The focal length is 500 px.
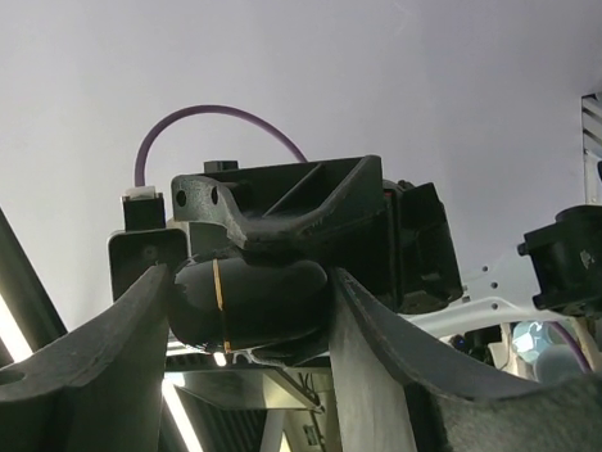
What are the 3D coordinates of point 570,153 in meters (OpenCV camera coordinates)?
(0.371, -0.101, 0.715)

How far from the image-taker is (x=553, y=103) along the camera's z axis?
0.68 metres

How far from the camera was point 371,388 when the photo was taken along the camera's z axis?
9.0 cm

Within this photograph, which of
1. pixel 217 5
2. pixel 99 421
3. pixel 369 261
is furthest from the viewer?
pixel 217 5

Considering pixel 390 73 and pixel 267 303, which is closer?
pixel 267 303

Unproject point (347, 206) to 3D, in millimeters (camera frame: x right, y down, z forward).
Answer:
(15, -7, 166)

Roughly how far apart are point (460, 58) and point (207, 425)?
3.17 m

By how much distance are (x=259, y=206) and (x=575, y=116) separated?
628 mm

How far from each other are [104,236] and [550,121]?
0.71 meters

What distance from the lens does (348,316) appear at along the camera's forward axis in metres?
0.11

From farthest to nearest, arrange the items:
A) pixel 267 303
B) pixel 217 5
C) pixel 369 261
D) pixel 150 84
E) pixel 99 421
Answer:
pixel 150 84 → pixel 217 5 → pixel 369 261 → pixel 267 303 → pixel 99 421

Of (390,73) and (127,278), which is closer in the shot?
(127,278)

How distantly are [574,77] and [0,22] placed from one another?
80.0cm

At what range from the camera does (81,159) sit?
777 millimetres

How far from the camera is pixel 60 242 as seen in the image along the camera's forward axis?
0.86 meters

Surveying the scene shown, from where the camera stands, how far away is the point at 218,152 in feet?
2.47

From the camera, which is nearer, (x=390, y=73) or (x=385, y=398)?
(x=385, y=398)

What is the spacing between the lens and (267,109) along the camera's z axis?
0.72m

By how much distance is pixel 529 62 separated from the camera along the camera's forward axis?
2.169ft

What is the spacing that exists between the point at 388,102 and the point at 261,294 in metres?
0.62

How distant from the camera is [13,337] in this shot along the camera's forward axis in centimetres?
184.1

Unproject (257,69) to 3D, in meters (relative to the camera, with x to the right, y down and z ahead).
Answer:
(-0.061, -0.219, 0.692)

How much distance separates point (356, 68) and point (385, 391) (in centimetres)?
65.1
